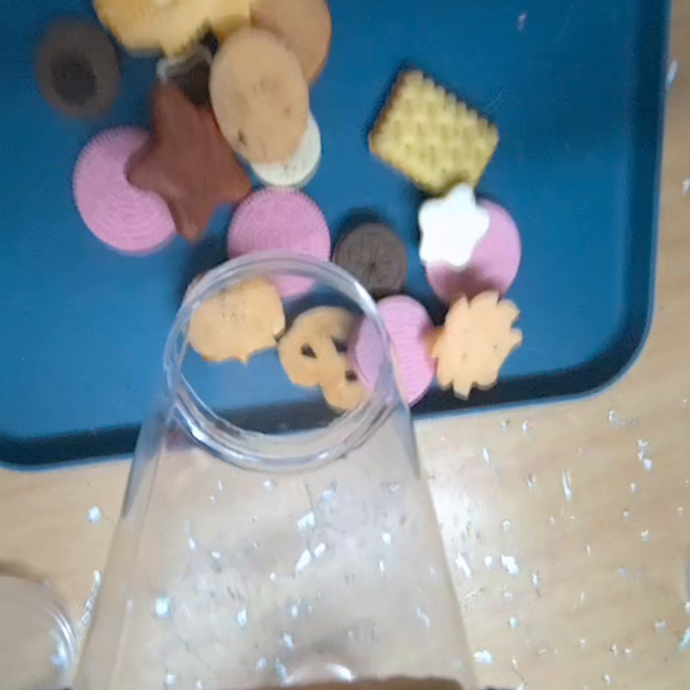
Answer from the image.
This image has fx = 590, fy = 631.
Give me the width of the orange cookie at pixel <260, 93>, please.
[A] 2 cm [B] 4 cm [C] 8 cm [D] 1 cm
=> [B] 4 cm
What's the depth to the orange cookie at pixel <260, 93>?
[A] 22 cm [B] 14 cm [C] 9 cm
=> [A] 22 cm
